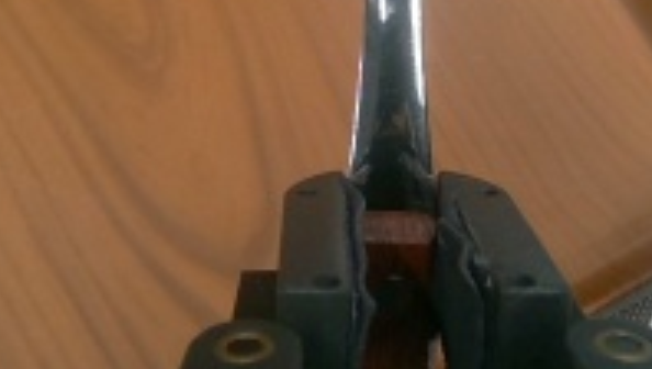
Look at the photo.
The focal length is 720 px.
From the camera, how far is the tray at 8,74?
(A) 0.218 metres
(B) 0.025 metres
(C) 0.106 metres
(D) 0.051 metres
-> (A)
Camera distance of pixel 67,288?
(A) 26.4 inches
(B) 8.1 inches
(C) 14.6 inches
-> (B)
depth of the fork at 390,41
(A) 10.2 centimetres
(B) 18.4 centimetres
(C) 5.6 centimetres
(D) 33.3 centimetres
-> (A)
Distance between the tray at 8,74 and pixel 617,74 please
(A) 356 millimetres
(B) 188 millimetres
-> (B)
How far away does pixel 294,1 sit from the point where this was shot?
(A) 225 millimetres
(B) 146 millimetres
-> (A)
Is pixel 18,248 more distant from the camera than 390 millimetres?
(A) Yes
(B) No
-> (B)
